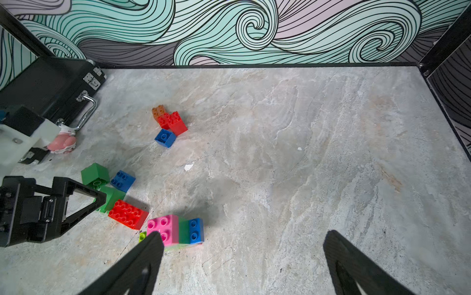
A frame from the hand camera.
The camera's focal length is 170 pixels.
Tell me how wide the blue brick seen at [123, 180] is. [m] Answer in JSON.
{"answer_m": 0.037}
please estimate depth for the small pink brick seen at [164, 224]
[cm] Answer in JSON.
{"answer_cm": 21.2}
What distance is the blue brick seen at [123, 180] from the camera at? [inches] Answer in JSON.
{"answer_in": 13.6}
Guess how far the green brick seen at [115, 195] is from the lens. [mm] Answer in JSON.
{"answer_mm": 326}
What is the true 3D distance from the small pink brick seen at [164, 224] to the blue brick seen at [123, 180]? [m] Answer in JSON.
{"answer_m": 0.200}
